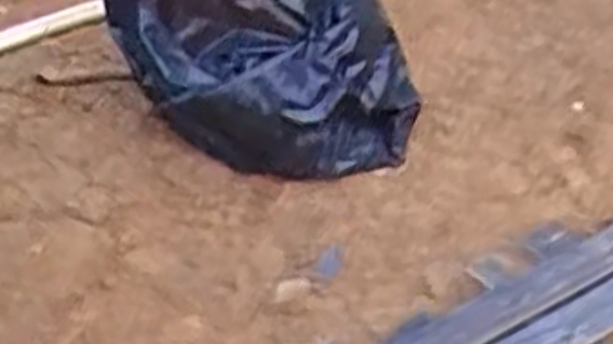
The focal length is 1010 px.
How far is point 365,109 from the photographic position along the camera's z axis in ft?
2.259

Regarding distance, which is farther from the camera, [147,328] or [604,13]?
[604,13]

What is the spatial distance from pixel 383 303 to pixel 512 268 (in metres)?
0.080

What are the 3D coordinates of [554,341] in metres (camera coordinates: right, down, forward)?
(0.133, 0.092, 0.564)

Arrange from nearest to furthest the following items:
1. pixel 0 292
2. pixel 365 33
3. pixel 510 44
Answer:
pixel 0 292
pixel 365 33
pixel 510 44

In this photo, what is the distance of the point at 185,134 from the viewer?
2.404 feet

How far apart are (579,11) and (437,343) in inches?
16.79

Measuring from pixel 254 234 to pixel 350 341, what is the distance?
11.4 centimetres

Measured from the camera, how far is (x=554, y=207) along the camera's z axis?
0.691 m

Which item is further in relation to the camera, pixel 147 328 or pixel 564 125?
pixel 564 125

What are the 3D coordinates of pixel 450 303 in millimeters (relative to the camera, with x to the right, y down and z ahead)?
(84, 77, 603)

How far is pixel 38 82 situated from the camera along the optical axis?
77.9cm

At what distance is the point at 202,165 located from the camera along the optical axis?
706 millimetres

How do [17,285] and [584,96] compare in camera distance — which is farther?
[584,96]

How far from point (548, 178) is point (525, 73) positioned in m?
0.134

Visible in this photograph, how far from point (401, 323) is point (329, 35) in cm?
19.2

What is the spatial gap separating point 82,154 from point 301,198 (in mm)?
163

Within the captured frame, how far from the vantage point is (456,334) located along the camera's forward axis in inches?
22.52

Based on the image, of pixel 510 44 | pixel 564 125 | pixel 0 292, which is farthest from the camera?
pixel 510 44

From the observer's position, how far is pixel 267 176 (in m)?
0.697

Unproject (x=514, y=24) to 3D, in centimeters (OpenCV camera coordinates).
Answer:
(17.2, -12.4, 86.4)

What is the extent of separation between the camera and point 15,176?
2.268 feet

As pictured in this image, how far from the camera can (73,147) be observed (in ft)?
2.362
